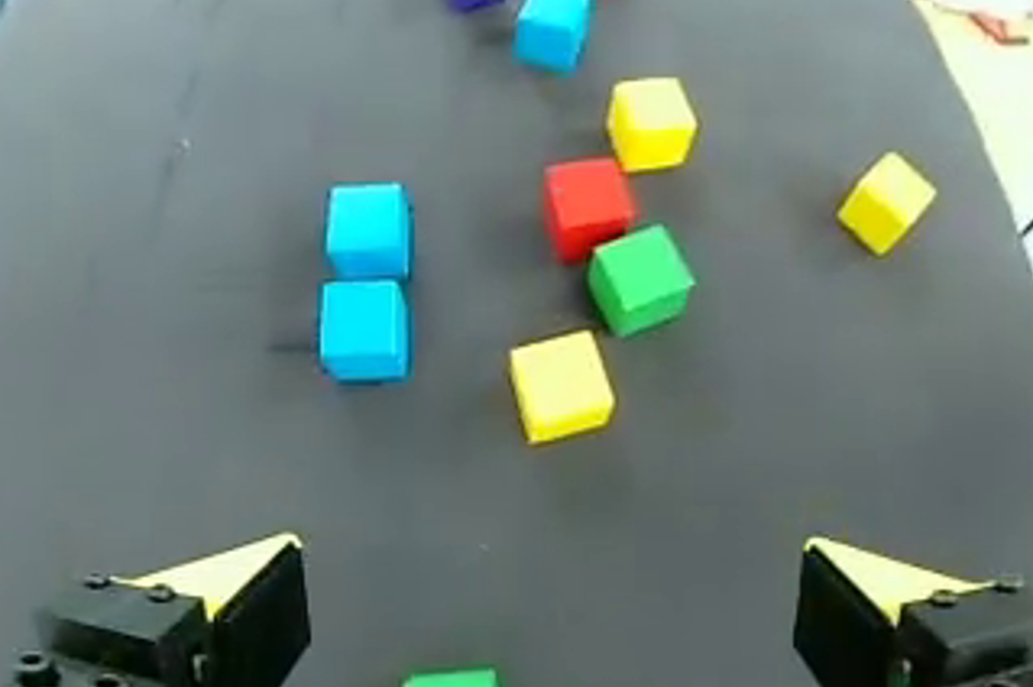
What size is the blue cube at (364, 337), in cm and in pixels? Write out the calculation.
True size ≈ 3.8 cm
Edges: (364, 283), (364, 380)
Size in the image = 380 - 283 = 97 px
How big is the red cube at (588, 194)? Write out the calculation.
True size ≈ 3.8 cm
Edges: (585, 160), (593, 247)
Size in the image = √((593 - 585)² + (247 - 160)²) = 87 px
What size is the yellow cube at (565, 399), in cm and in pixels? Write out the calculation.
True size ≈ 3.6 cm
Edges: (550, 338), (574, 433)
Size in the image = √((574 - 550)² + (433 - 338)²) = 98 px
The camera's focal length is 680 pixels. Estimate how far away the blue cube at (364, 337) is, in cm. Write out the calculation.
Depth = focal length × true size / size in the image = 680 × 3.8 / 97 = 26.6 cm
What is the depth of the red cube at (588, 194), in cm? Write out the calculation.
Depth = focal length × true size / size in the image = 680 × 3.8 / 87 = 29.7 cm
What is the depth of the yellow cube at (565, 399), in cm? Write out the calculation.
Depth = focal length × true size / size in the image = 680 × 3.6 / 98 = 25.0 cm
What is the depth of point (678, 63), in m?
0.357
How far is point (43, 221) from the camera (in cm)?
30.0
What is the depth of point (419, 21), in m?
0.363
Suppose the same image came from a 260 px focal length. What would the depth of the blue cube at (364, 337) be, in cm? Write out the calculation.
Depth = focal length × true size / size in the image = 260 × 3.8 / 97 = 10.2 cm
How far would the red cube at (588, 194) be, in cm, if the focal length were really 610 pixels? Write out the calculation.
Depth = focal length × true size / size in the image = 610 × 3.8 / 87 = 26.6 cm
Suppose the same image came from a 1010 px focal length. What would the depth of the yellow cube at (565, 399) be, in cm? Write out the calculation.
Depth = focal length × true size / size in the image = 1010 × 3.6 / 98 = 37.1 cm
